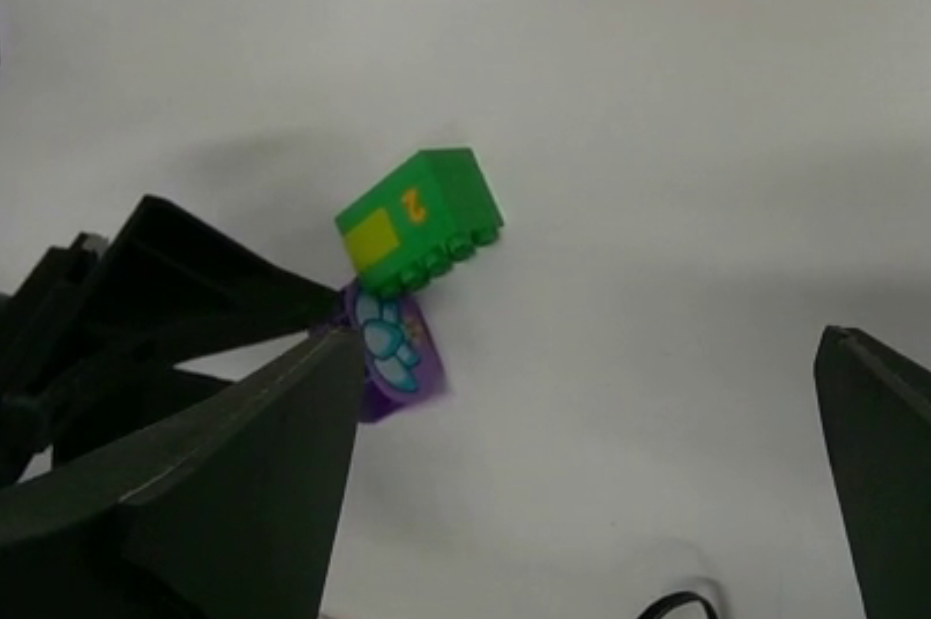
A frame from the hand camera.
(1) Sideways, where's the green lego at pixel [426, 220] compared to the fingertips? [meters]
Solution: Left 0.069 m
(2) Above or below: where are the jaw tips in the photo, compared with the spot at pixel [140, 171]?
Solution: Below
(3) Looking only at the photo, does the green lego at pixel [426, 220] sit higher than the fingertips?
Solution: Yes
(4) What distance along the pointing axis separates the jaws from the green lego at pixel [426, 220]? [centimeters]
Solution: 16.8 cm
